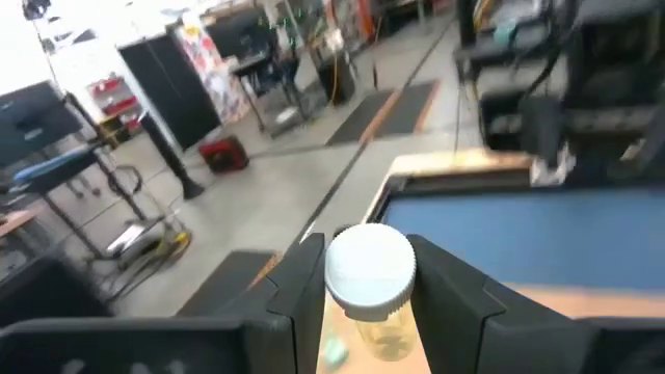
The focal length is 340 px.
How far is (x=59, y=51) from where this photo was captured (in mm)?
3582

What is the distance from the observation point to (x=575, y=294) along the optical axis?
0.268 metres

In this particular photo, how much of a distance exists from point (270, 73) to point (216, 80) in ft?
3.353

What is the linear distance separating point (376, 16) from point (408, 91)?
2.099 meters

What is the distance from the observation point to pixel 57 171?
2564 mm

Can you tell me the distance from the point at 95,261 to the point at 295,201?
1.944 metres

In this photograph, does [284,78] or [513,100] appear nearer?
[513,100]

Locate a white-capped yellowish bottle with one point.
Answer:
(371,288)

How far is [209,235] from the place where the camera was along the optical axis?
277.3cm

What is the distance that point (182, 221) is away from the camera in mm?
3192

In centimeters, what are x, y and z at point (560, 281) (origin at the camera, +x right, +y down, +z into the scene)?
(29.6, 12.0, 43.8)

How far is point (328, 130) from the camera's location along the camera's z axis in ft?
12.223

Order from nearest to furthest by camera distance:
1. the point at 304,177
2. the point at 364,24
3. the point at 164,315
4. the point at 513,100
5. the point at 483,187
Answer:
the point at 513,100, the point at 483,187, the point at 164,315, the point at 304,177, the point at 364,24

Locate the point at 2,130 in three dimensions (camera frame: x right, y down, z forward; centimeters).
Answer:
(-234.3, -42.0, 234.6)

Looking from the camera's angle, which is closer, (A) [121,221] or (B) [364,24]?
(A) [121,221]

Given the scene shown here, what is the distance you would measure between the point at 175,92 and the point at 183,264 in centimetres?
259.7

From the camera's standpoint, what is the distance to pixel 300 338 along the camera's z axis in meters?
0.064

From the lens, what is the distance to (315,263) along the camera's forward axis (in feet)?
0.270
